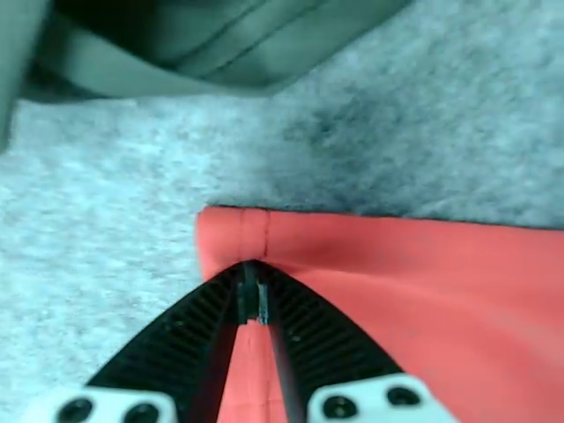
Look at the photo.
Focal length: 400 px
* **the surface at x=182, y=362 → the surface at x=192, y=295 length:** 2.6 centimetres
* **depth at the surface at x=182, y=362:** 8.7 centimetres
* **depth to the surface at x=522, y=185:** 12.5 centimetres
* **farther one between the surface at x=164, y=239 and the surface at x=359, y=357:** the surface at x=164, y=239
* **less depth (the surface at x=322, y=358 vs the surface at x=192, y=295):** the surface at x=322, y=358
* **the surface at x=183, y=395 observed depth:** 7.9 centimetres
